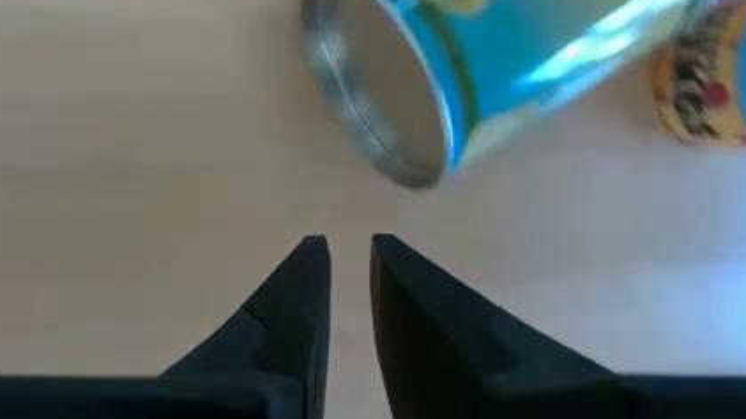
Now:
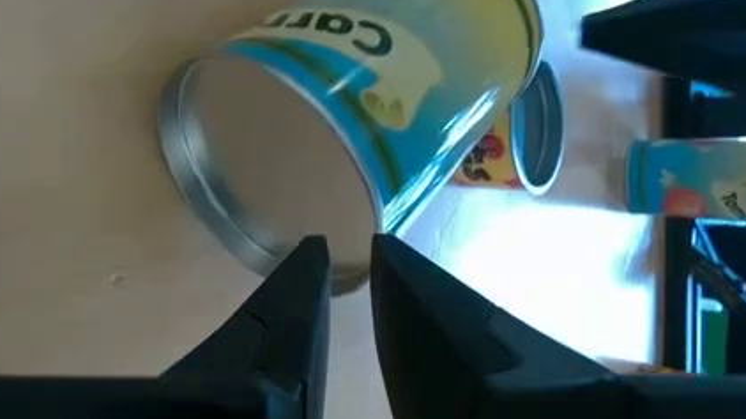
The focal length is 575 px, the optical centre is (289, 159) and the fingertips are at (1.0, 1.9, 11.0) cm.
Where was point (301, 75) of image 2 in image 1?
out of view
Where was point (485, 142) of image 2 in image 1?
[704, 88]
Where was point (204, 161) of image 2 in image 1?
[343, 62]
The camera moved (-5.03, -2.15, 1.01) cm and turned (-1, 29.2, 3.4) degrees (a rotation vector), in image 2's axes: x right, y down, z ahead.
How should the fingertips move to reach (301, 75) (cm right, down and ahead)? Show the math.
Match in image 1: out of view, so can't triangulate
Estimated depth ≈ 11.5 cm
Right of the camera = (x − centre x) × depth ÷ focal length = (301 − 289) × 11.5 ÷ 575 = 0.2 cm
Down from the camera = (y − centre y) × depth ÷ focal length = (75 − 159) × 11.5 ÷ 575 = -1.7 cm
Offset = (right, down, depth) − fingertips = (0.2, -1.7, 11.5) − (1.0, 1.9, 11.0) = (-0.8, -3.6, 0.5) cm
Between the fingers? no
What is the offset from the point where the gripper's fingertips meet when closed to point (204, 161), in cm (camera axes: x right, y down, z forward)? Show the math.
Match in image 1: (343, 62)
Lens distortion: small
Without the rotation = (343, 62) rotated by (1, -29.2, -3.4) degrees = (28, 48)
Parallax in x = 28 − 204 = -176 px
Pixels from centre = 28 − 289 = -261 px
Depth = (focal length × move right − pixels from centre × move ahead) ÷ parallax = (575 × (-5.03) − (-261) × 1.01) ÷ (-176) = (-2892.25 − (-263.61)) ÷ (-176) = -2628.64 ÷ (-176) = 14.9 cm
Right of the camera = (x − centre x) × depth ÷ focal length = (204 − 289) × 14.9 ÷ 575 = -2.2 cm
Down from the camera = (y − centre y) × depth ÷ focal length = (161 − 159) × 14.9 ÷ 575 = 0.1 cm
Offset = (right, down, depth) − fingertips = (-2.2, 0.1, 14.9) − (1.0, 1.9, 11.0) = (-3.2, -1.8, 3.9) cm
Between the fingers? no
